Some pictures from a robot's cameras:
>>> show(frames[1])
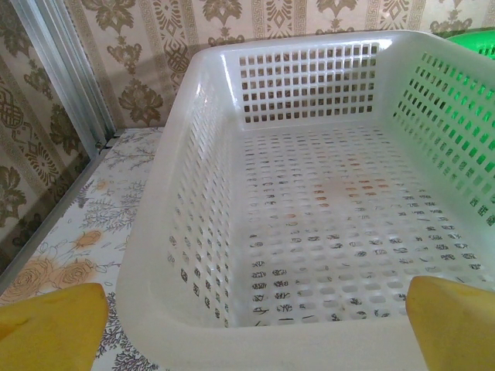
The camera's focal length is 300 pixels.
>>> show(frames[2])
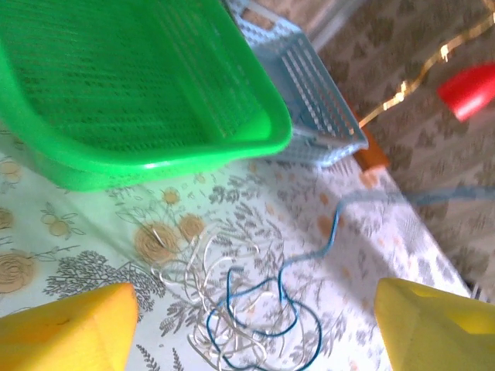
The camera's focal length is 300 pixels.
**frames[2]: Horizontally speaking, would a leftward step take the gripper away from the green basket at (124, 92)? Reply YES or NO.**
NO

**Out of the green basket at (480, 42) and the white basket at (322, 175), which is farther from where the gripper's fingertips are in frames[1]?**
The green basket

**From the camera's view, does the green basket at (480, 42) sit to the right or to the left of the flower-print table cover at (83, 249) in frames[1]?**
Right

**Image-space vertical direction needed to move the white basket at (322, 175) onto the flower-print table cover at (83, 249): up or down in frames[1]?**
Down

